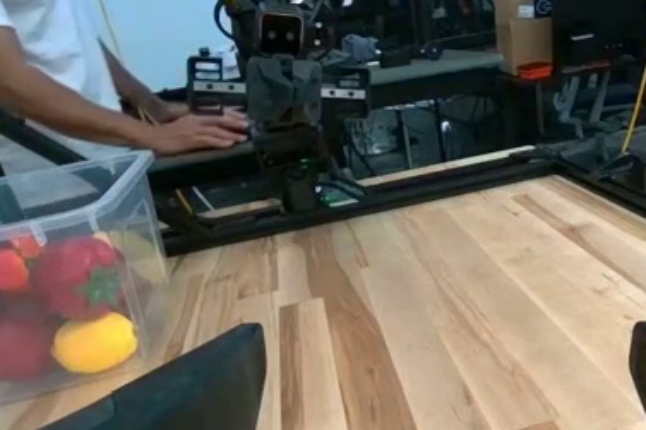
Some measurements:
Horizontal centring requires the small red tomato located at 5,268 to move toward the right.
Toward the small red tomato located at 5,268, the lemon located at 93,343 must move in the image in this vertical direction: up.
